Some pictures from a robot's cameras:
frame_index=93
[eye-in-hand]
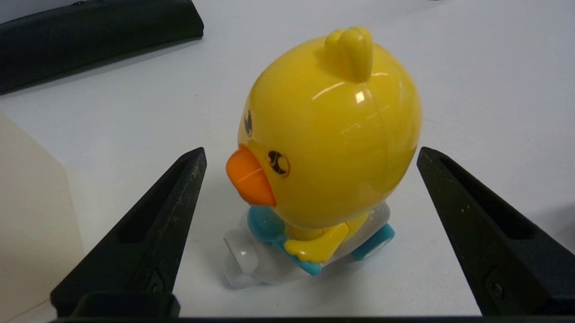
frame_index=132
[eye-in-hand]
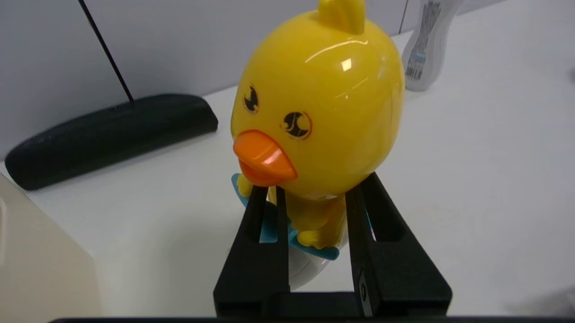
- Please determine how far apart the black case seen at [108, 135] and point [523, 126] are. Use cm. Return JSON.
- {"value_cm": 43.6}
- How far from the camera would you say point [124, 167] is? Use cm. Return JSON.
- {"value_cm": 29.3}
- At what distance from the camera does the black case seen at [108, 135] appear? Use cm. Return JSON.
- {"value_cm": 28.3}
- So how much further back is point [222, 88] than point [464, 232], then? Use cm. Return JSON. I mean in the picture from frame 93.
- {"value_cm": 15.1}
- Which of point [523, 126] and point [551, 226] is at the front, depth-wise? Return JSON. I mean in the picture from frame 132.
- {"value": "point [551, 226]"}
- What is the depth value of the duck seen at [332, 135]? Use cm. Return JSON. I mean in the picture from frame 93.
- {"value_cm": 7.0}
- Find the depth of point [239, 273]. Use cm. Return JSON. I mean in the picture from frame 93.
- {"value_cm": 13.7}
